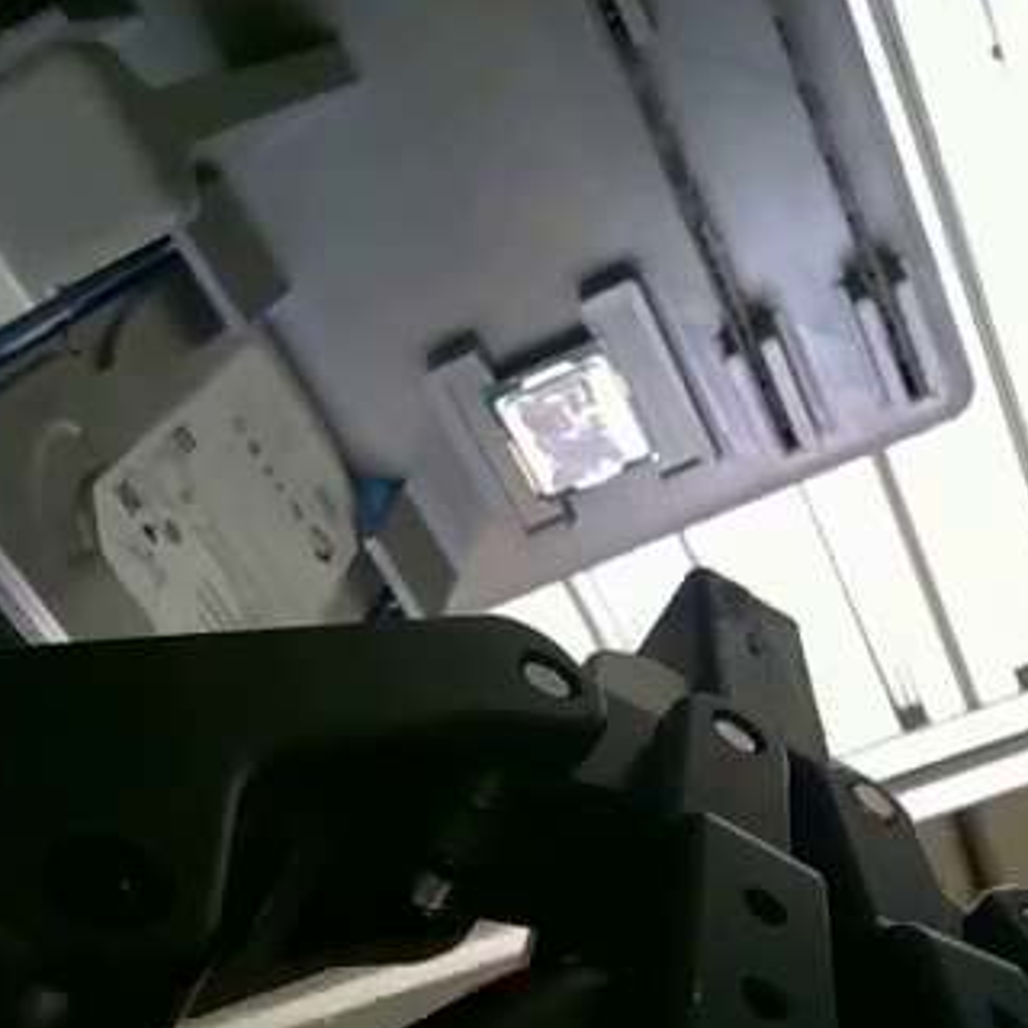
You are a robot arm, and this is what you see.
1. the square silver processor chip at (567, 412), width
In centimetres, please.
I'd put it at 3.6 cm.
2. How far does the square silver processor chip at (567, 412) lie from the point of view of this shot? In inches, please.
Estimated at 13.6 in.
